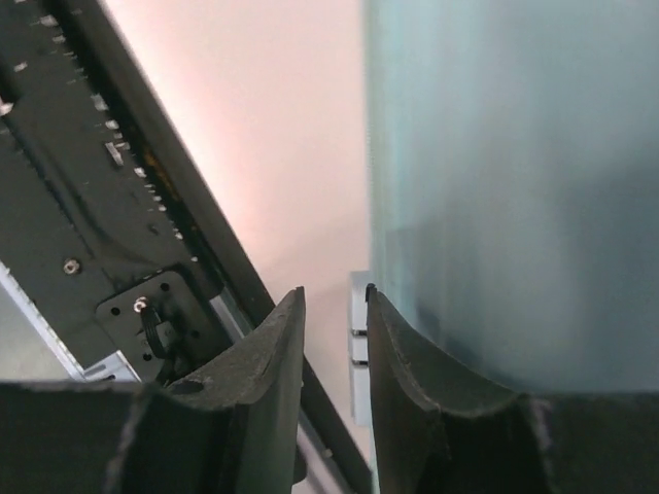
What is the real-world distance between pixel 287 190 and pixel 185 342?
135 millimetres

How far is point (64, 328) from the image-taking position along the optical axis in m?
0.317

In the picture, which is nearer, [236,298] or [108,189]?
[108,189]

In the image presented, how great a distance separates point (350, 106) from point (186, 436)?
0.871 ft

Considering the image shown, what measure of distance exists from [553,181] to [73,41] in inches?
11.04

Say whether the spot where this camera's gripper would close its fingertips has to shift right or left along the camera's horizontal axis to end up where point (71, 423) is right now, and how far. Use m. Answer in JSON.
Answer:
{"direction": "left", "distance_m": 0.021}

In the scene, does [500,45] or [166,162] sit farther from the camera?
[166,162]

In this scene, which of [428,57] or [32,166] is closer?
[428,57]

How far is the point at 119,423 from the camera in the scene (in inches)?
1.27

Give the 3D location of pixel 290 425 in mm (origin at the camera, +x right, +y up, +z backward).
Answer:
(-9, -40, -99)

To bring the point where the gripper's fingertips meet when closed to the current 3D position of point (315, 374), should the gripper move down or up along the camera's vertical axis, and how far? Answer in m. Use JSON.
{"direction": "down", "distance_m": 0.080}

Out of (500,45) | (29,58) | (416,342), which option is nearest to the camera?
(416,342)

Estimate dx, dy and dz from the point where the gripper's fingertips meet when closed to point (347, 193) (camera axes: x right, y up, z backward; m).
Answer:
(0.010, 0.053, -0.150)

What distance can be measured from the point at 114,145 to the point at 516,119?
0.240 meters

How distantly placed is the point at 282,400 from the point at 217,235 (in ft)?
0.799

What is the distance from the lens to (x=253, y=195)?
0.983 ft

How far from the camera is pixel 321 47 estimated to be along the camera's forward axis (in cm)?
27.3

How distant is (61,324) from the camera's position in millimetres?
316

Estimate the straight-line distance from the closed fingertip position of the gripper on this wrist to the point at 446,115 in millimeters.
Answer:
95

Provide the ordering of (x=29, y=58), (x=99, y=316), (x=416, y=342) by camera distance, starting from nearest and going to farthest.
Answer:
(x=416, y=342) → (x=29, y=58) → (x=99, y=316)

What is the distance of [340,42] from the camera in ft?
0.894

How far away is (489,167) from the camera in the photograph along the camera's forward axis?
18.2cm

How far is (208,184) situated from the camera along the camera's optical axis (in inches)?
11.72

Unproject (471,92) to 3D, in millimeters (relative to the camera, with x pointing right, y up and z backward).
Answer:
(58, 64, -181)

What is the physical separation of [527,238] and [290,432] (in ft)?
0.427

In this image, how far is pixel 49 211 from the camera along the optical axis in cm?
29.5

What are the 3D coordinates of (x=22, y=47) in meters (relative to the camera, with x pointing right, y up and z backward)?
(-0.185, 0.120, -0.269)
